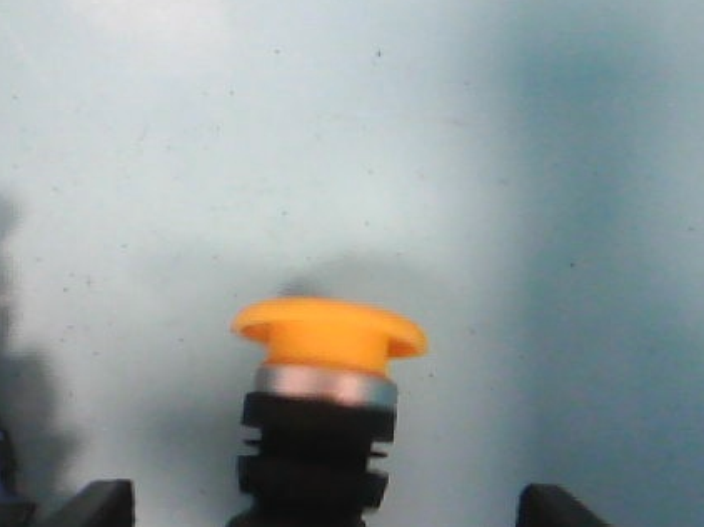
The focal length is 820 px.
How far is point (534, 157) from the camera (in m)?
0.205
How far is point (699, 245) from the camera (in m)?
0.198
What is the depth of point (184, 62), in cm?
21.2
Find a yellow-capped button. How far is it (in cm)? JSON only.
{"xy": [309, 331], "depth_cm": 15.5}
